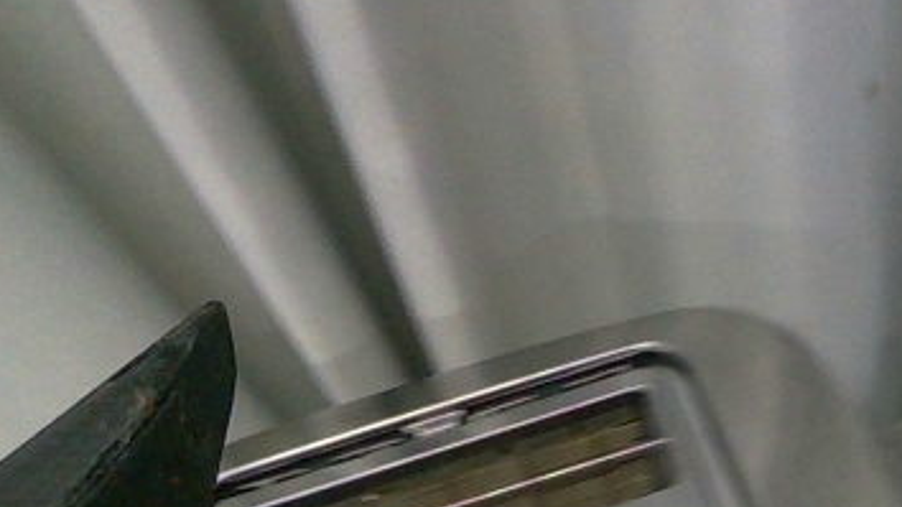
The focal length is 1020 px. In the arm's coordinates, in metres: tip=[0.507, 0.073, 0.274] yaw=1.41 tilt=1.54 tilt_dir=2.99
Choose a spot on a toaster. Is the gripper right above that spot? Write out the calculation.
Toaster: pixel (717, 472)
Where the gripper would land: below the picture
Offset right in the picture ~ 0.000 m
Offset up in the picture ~ 0.121 m
Picture right, in the arm's axes = (cos(yaw), sin(yaw)) = (cos(1.41), sin(1.41)) = (0.160, 0.987)
Picture up, in the arm's axes = (-sin(yaw), cos(yaw)) = (-0.987, 0.160)
Move = offset right * picture right + offset up * picture up = 0.000 * (0.160, 0.987) + 0.121 * (-0.987, 0.160) = (-0.119, 0.019) m
New position = tip + move = (0.507, 0.073) + (-0.119, 0.019) = (0.388, 0.092) m
Distance to move = sqrt((-0.119)**2 + 0.019**2) = 0.121 m
Lined up (within 0.02 m)? 0.121 >= 0.02, so no
